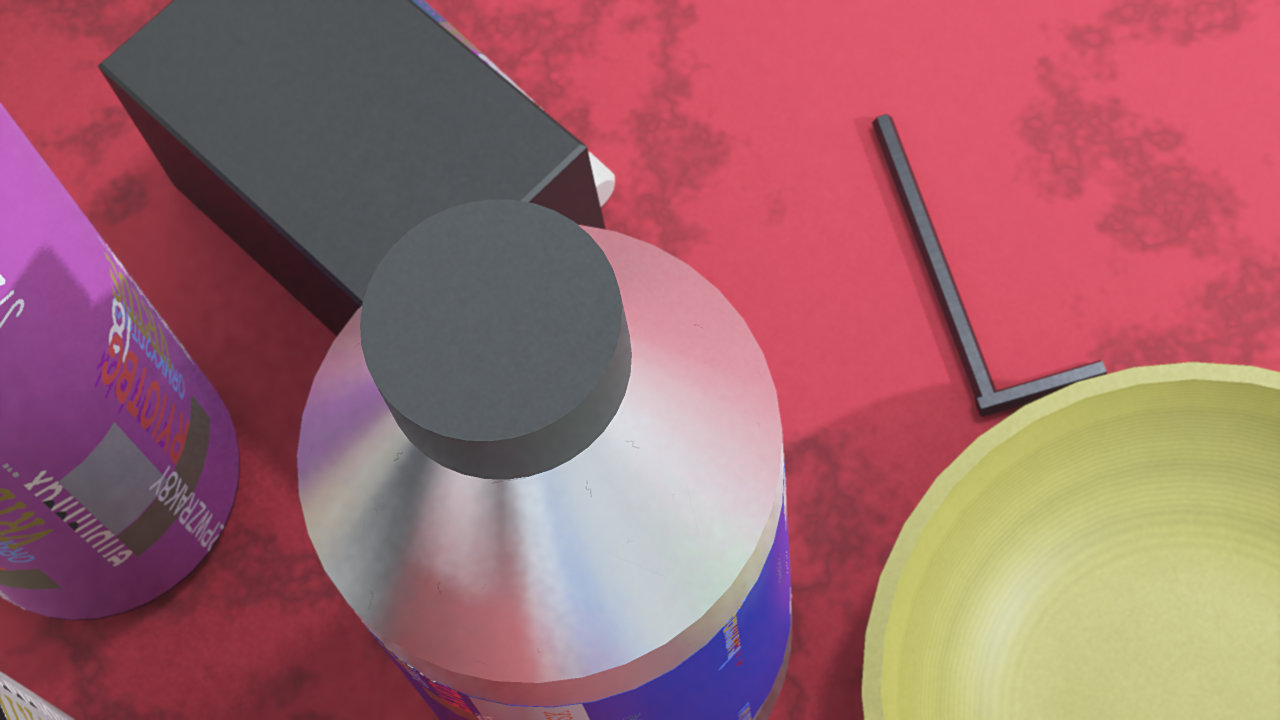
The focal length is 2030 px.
Query: Depth-wise, which is further back, the bottle at (553, 476) or the hex key at (952, 296)?
Result: The hex key.
Query: i need the depth for the block at (336, 132)
Measure in inches.
Result: About 13.5 in.
Query: Find the distance between the point at (155, 8) and the camera. Measure in inches.
Result: About 16.2 in.
Query: What distance separates the point at (107, 305) from the camera, in inches?
Result: About 11.8 in.
Query: distance from camera to the point at (538, 678), in inches?
Result: About 10.0 in.
Query: Which of the point at (392, 507) and the point at (577, 146) is at the greater distance from the camera?
Result: The point at (577, 146).
